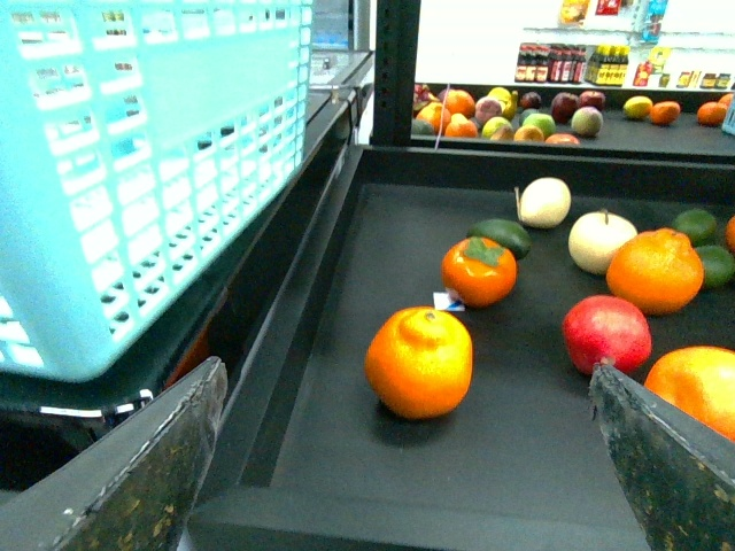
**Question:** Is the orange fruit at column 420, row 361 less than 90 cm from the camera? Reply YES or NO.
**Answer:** YES.

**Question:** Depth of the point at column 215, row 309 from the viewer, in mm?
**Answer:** Somewhere near 296 mm.

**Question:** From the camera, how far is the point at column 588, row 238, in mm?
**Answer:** 628 mm from the camera.

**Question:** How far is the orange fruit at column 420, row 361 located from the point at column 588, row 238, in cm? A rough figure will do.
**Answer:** Roughly 38 cm.

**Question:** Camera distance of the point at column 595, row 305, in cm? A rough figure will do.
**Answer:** It's about 46 cm away.

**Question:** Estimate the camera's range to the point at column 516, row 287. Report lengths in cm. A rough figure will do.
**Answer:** 63 cm or so.

